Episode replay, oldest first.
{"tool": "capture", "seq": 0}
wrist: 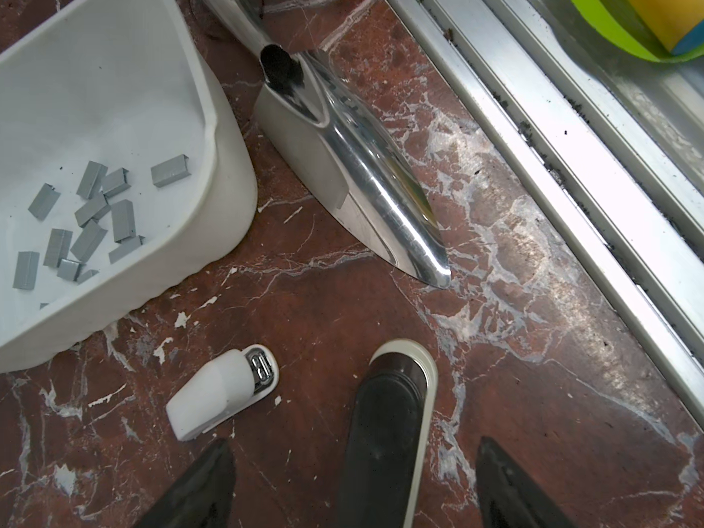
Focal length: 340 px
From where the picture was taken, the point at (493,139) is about 19.6 cm away.
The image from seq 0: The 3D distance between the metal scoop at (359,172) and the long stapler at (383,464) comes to 13.9 cm.
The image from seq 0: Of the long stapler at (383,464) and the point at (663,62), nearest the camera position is the long stapler at (383,464).
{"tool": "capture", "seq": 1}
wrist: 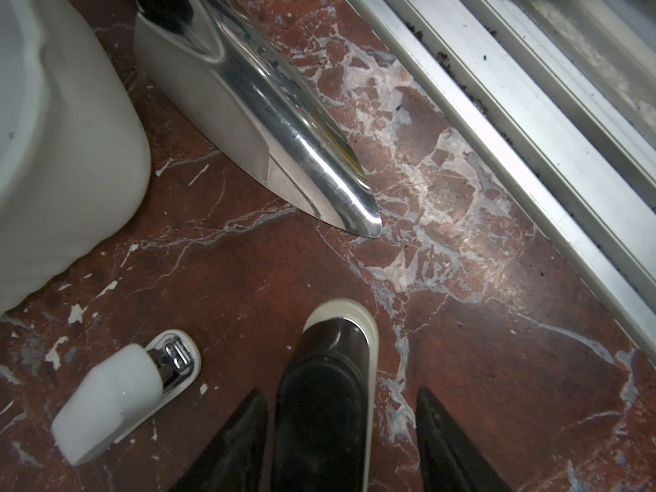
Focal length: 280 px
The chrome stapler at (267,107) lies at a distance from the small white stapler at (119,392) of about 13.2 cm.
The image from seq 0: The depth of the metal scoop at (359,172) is 19.7 cm.
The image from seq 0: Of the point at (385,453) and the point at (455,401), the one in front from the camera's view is the point at (385,453).
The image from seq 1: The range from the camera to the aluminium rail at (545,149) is 13.2 cm.
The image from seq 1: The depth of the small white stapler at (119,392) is 11.2 cm.
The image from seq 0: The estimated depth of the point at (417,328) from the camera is 18.7 cm.
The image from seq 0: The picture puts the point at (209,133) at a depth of 15.8 cm.
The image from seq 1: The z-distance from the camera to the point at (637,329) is 11.9 cm.
